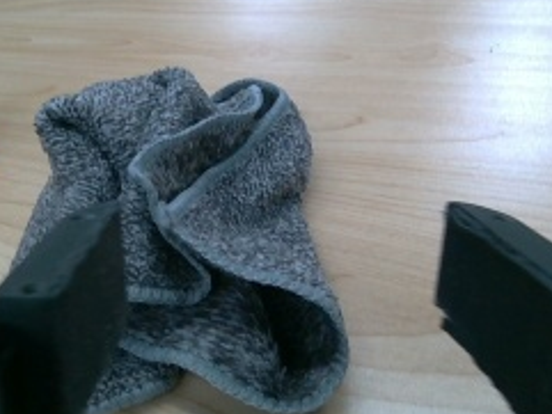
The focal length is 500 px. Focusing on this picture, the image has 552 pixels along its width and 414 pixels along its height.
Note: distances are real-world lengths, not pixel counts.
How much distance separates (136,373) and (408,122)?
17.5 centimetres

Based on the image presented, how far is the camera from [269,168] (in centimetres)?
19.3

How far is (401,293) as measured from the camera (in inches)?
7.42

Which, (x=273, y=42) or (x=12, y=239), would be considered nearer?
(x=12, y=239)

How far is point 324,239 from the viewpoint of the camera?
0.692 ft

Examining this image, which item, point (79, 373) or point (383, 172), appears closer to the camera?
point (79, 373)

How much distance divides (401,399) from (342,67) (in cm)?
19.7

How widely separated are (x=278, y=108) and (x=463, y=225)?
12.3cm

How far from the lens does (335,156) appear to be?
0.245 m

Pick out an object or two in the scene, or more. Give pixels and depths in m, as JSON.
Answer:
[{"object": "sock", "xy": [200, 227], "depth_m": 0.160}]

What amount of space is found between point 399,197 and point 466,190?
28mm

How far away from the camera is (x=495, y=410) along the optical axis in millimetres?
157

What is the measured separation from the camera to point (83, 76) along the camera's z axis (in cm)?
33.4

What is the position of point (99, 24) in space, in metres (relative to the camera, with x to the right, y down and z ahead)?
(-0.142, -0.148, 0.390)

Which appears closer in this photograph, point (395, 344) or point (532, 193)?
point (395, 344)

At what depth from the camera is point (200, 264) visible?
15.2 cm

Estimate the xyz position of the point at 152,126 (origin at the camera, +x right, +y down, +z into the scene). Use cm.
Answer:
(-4.4, -2.8, 17.2)

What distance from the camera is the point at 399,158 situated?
238 mm
